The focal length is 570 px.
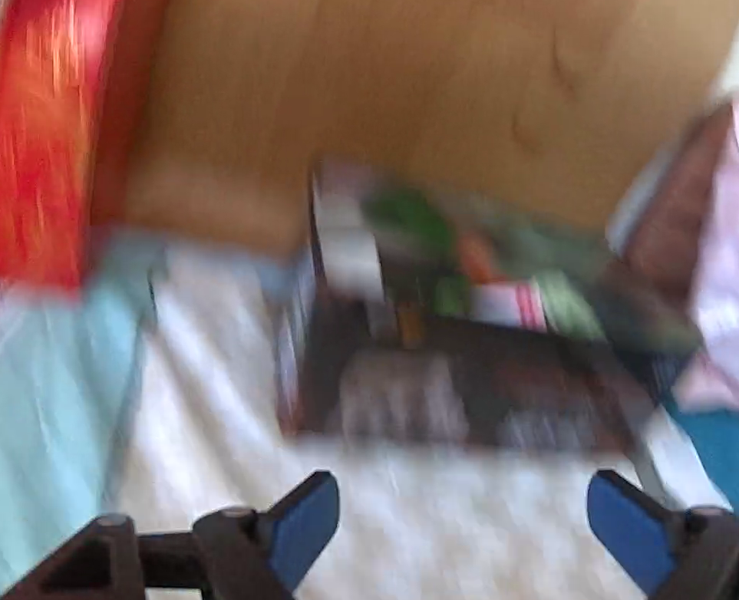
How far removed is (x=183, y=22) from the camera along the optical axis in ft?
0.98

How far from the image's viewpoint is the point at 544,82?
34.1 cm

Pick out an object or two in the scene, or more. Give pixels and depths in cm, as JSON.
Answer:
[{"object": "light-brown wooden panel", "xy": [458, 13], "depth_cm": 31.0}, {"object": "dark snack box", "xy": [458, 381], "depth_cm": 23.2}, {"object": "white patterned cloth", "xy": [458, 535], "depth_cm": 22.1}, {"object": "pale mint cloth", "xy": [36, 374], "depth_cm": 21.8}]

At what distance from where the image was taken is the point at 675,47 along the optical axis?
0.32 m

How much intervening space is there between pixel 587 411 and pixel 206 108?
0.28 metres

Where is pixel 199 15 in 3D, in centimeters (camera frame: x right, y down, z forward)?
(-10.6, -16.7, 29.8)

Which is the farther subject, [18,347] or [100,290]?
[100,290]

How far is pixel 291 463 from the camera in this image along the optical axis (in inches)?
9.02

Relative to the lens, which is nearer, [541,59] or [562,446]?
[562,446]

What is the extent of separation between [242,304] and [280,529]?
0.709ft

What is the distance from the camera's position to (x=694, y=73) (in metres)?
0.33

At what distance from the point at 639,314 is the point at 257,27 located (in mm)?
268

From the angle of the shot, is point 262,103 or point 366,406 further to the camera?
point 262,103

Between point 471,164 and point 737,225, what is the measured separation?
0.19 metres

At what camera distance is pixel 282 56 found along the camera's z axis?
32.1cm

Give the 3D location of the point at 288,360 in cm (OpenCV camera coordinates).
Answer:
(-3.5, 2.6, 24.5)

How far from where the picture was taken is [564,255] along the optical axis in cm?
30.1

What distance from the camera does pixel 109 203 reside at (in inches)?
11.96
